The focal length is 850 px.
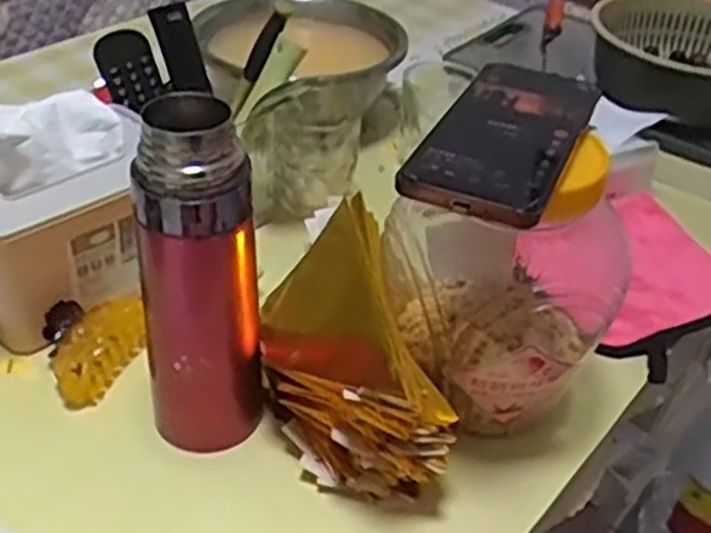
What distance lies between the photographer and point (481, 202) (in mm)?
404

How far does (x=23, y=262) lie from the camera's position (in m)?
0.55

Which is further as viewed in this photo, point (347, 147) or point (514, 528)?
point (347, 147)

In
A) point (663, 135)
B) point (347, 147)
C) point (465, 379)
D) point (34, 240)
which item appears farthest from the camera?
point (663, 135)

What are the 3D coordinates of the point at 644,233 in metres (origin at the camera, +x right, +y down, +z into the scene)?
(0.238, -0.027, 0.691)

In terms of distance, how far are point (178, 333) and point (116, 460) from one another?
104 mm

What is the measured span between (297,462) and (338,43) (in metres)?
0.50

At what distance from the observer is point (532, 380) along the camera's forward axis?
0.49m

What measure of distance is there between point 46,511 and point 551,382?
12.10 inches

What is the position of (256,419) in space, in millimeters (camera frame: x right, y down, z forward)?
(-63, 97, 537)

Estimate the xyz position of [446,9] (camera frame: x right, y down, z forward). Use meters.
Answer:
(0.121, -0.344, 1.130)

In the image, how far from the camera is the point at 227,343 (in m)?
0.49

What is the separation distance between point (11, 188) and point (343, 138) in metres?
0.25

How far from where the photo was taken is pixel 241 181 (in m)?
0.44

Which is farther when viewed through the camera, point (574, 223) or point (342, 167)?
point (342, 167)

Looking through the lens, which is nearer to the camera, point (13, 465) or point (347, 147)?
point (13, 465)

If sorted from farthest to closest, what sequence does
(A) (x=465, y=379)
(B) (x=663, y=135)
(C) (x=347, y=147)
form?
1. (B) (x=663, y=135)
2. (C) (x=347, y=147)
3. (A) (x=465, y=379)

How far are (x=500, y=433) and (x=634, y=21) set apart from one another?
33.54 inches

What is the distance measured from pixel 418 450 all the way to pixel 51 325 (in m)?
0.27

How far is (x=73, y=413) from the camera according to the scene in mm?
549

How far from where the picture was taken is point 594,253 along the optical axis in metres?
0.52

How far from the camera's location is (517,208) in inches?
15.95

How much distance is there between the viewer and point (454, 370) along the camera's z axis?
497mm
